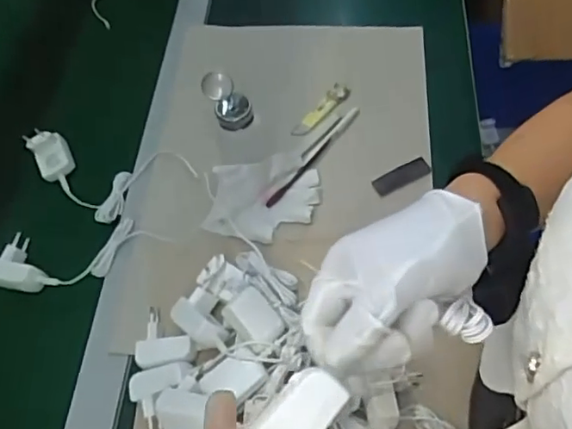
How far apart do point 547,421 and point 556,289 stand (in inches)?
3.00

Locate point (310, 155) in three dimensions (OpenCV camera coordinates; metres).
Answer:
(0.032, -0.077, 0.707)

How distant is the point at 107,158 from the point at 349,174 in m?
0.818

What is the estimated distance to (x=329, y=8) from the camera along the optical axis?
0.947m

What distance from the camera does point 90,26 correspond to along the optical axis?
1068 millimetres

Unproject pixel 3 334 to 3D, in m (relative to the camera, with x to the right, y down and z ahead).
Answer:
(-0.304, 0.126, 0.633)

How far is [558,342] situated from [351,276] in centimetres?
11.1

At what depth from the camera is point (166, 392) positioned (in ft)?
1.786

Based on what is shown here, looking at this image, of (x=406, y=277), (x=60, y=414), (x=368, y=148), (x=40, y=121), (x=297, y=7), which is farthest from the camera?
(x=40, y=121)

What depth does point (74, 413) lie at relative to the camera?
2.536 feet

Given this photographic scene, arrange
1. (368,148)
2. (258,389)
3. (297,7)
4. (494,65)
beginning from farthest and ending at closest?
(494,65), (297,7), (368,148), (258,389)

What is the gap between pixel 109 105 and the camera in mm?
1226

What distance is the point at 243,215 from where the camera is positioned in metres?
0.666

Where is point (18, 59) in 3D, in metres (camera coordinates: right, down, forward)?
(-0.542, -0.317, 1.131)

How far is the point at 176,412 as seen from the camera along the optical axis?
1.711 feet

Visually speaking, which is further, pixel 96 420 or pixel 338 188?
pixel 96 420

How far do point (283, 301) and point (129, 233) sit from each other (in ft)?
0.690

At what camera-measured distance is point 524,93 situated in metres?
1.171

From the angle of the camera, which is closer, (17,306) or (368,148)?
(17,306)

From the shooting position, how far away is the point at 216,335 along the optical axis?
0.574 metres

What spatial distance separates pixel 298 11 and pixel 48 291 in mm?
600

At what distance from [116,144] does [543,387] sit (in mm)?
1166

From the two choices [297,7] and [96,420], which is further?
[297,7]
